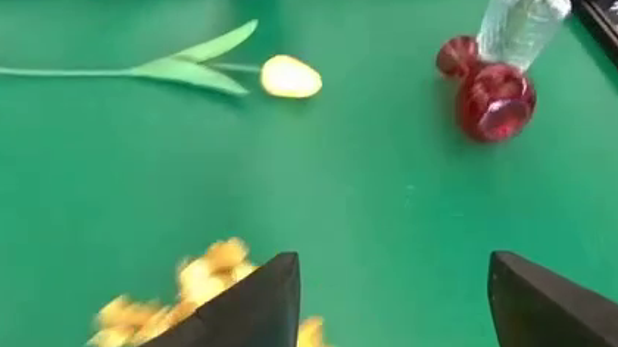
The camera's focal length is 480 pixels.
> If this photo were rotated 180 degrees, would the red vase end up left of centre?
yes
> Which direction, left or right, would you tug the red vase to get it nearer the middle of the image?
left
